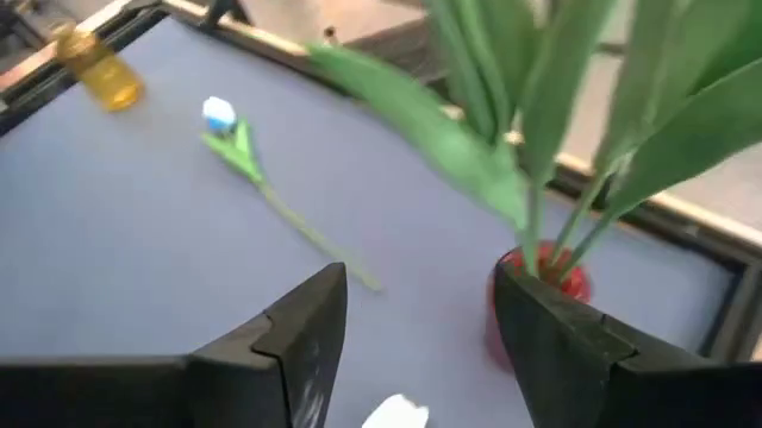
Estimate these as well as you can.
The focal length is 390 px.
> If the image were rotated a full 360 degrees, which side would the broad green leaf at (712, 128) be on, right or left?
right
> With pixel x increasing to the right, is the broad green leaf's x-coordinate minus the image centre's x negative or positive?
positive
